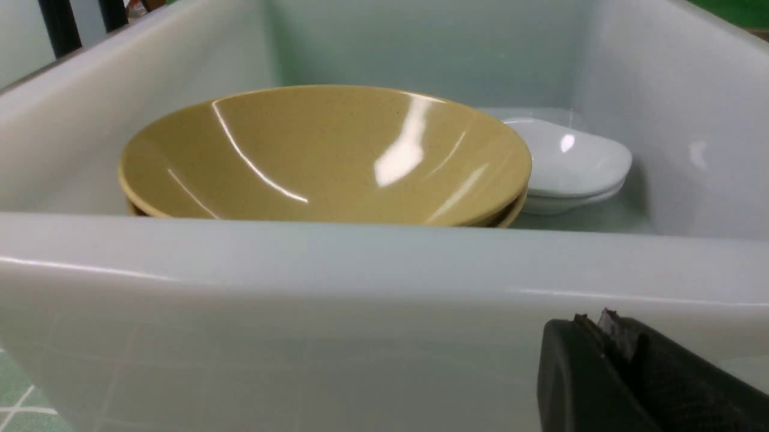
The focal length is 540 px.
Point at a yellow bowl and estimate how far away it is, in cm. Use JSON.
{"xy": [319, 153], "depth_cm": 39.4}
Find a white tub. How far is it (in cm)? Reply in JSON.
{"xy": [188, 326], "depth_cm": 16.0}
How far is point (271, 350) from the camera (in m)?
0.164
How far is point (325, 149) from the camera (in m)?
0.395
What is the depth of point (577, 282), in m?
0.146
